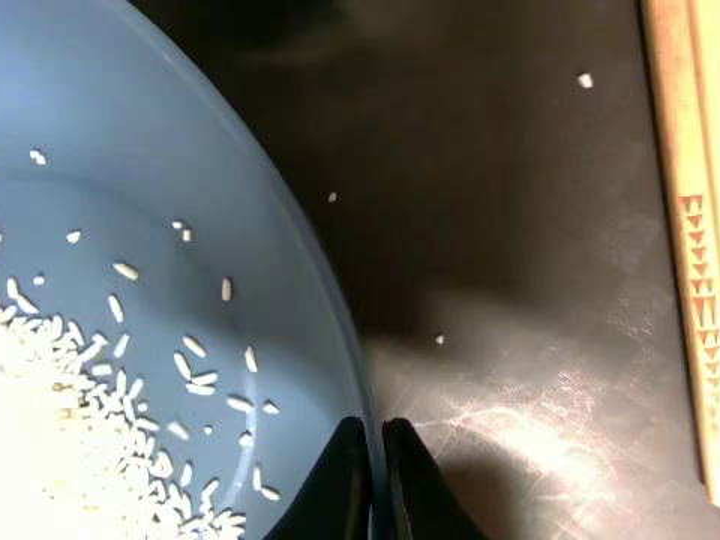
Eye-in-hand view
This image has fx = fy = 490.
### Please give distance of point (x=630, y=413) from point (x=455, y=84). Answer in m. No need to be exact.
0.09 m

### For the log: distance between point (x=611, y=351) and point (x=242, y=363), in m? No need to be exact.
0.09 m

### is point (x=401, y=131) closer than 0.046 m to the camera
no

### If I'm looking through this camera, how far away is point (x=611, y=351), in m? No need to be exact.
0.11 m

